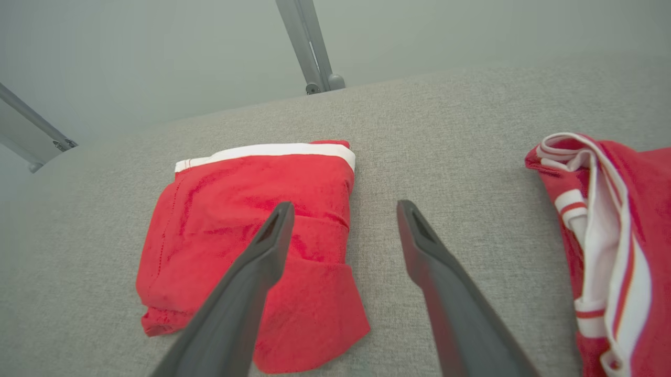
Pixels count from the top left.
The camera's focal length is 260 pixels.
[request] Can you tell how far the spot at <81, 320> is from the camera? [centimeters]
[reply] 21.5
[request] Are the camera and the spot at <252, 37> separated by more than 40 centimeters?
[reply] Yes
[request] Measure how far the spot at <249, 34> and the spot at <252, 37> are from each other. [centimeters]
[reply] 1.0
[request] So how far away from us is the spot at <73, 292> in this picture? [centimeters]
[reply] 23.6
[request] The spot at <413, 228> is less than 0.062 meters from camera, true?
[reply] No
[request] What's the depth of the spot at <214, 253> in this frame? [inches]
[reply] 7.1
